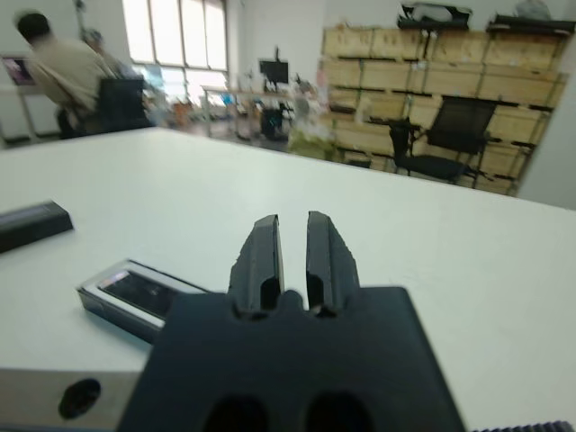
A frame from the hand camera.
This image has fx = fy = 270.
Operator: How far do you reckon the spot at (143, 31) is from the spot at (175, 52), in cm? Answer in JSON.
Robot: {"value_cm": 52.5}
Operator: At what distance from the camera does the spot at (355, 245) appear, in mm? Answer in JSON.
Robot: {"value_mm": 346}
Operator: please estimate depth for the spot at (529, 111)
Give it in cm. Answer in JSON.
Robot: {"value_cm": 209.1}
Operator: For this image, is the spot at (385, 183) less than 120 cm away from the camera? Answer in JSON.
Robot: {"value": true}
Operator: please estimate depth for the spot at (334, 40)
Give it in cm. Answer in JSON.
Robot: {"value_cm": 277.1}
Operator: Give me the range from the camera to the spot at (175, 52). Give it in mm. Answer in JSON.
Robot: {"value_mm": 4100}
